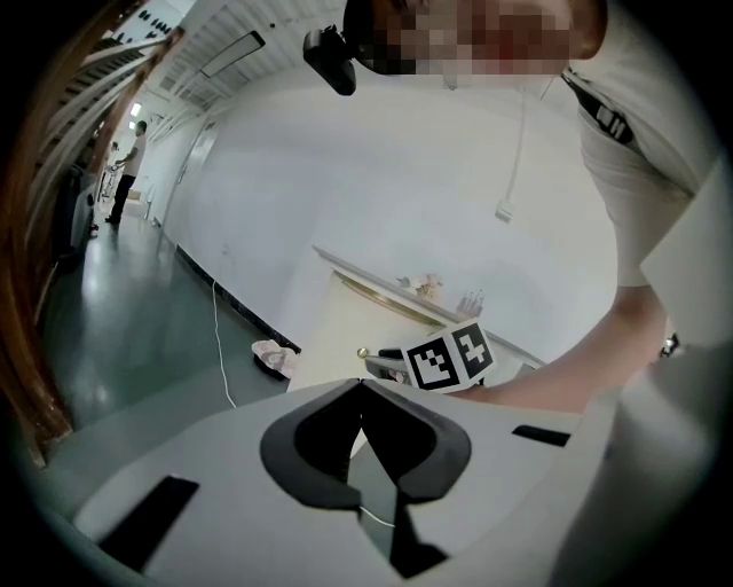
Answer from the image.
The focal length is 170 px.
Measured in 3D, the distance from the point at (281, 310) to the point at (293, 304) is 11.3 centimetres.
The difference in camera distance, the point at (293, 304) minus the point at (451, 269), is 20.7 centimetres.
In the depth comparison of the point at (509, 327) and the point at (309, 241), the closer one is the point at (509, 327).
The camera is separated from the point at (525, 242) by 73.9 centimetres.
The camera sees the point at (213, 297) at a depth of 113.8 centimetres.
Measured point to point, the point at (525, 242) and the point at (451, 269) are 46.4 centimetres apart.
